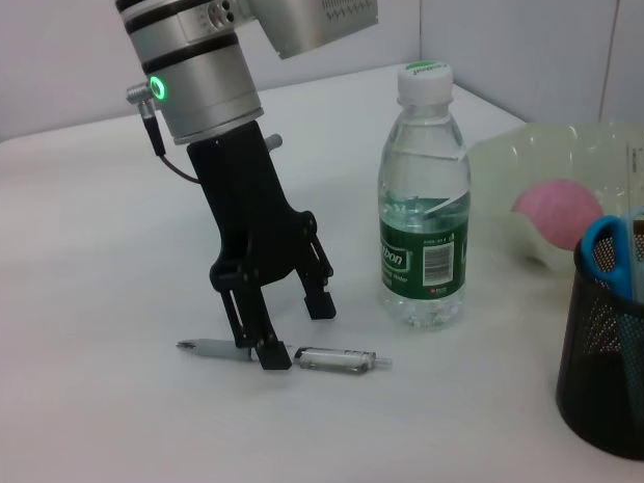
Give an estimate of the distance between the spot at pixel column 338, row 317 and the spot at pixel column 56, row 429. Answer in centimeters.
19.7 cm
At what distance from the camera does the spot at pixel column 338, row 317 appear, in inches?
18.2 in
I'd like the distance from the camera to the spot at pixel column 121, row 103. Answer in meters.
0.868 m
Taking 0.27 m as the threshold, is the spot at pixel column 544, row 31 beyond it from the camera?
yes
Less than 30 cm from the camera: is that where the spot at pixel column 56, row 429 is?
no
